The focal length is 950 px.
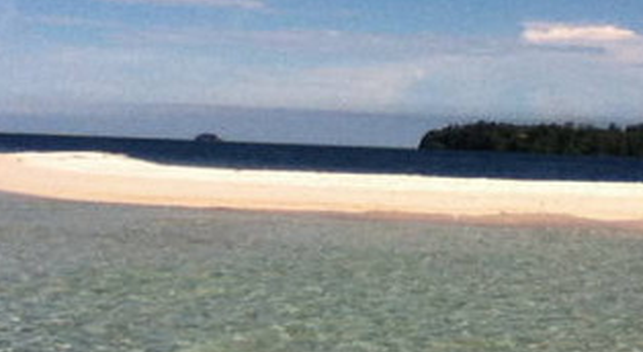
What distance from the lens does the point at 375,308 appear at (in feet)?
50.2

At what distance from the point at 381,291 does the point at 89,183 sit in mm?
32028

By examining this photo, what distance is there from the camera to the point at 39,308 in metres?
14.6

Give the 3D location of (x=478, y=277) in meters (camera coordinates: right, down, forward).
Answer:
(3.12, 2.02, 18.84)

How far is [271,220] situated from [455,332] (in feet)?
57.1

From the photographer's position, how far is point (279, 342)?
12.7 m

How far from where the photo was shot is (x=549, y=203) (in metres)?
36.9

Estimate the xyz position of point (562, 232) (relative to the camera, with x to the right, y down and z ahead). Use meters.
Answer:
(7.21, 1.69, 28.24)

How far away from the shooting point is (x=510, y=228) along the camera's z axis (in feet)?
95.6

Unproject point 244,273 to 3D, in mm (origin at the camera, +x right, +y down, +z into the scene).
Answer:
(-1511, 1917, 18790)

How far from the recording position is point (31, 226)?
2741cm

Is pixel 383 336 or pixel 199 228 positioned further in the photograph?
pixel 199 228

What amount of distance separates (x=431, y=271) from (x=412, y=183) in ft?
84.9

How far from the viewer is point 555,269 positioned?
795 inches

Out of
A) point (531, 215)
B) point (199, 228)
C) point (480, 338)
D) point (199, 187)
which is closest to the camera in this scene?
point (480, 338)

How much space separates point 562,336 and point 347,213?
20218 mm

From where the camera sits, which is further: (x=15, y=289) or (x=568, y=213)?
(x=568, y=213)

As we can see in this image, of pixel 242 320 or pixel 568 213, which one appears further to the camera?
pixel 568 213

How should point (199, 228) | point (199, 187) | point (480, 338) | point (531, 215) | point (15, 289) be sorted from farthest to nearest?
point (199, 187)
point (531, 215)
point (199, 228)
point (15, 289)
point (480, 338)

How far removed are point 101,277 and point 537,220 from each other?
18126 millimetres

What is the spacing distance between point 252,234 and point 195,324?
1247cm

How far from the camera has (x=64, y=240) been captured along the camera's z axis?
23.9 m

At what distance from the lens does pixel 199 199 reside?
125 feet
